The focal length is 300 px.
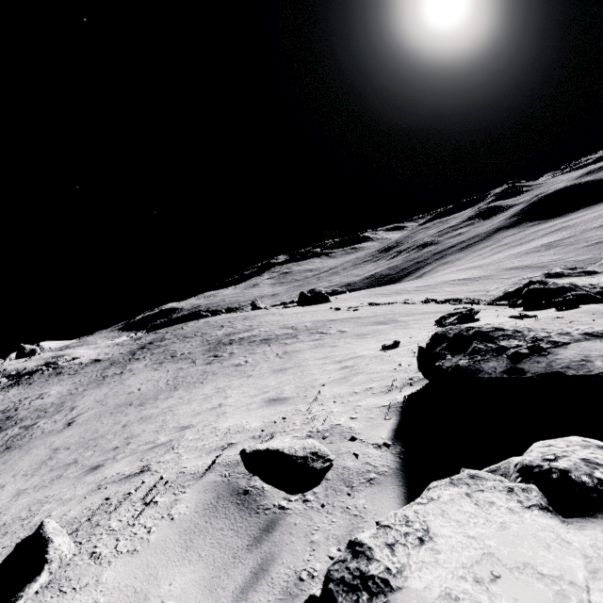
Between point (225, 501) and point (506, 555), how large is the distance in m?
2.42

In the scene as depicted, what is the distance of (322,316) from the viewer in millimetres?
28328

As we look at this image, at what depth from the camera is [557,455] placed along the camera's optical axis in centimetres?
116

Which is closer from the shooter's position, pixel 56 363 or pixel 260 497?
pixel 260 497

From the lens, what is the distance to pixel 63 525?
3156 mm

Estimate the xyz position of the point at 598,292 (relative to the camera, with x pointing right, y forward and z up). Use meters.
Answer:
(10.41, 10.55, 0.31)

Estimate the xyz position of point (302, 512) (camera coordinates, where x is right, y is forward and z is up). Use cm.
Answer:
(1, 223, -156)

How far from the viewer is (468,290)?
131ft

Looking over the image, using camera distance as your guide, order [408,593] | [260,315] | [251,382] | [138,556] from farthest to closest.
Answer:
[260,315] > [251,382] > [138,556] > [408,593]

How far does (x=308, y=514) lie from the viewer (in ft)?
7.16

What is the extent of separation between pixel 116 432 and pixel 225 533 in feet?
31.1

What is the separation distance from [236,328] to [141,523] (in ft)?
102

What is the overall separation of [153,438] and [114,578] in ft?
20.4

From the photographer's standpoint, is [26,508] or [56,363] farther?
[56,363]

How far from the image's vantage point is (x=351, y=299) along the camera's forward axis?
51562 mm

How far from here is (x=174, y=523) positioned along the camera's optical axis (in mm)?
2502

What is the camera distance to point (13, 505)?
5.60m

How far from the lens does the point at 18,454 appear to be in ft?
38.0

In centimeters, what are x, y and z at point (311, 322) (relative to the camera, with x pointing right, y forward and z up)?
(81, 2473, -174)

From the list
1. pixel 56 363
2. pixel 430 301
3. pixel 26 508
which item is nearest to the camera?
pixel 26 508

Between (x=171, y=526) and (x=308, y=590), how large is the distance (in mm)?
1411

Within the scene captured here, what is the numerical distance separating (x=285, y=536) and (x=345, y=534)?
0.42 metres

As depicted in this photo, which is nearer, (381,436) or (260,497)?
(260,497)
